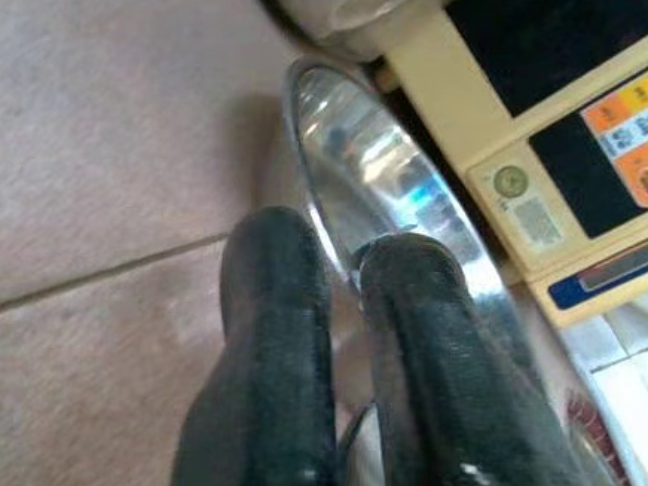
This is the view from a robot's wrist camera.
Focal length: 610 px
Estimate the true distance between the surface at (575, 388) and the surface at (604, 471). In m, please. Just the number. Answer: 0.073
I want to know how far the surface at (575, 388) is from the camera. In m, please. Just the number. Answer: 0.457
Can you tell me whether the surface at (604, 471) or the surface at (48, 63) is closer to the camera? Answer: surface at (48, 63)
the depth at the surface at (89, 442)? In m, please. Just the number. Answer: 0.099
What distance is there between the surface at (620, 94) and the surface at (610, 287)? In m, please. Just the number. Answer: 0.115
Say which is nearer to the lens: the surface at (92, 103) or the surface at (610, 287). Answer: surface at (92, 103)
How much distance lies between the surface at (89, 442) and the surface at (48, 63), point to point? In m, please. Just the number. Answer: 0.089
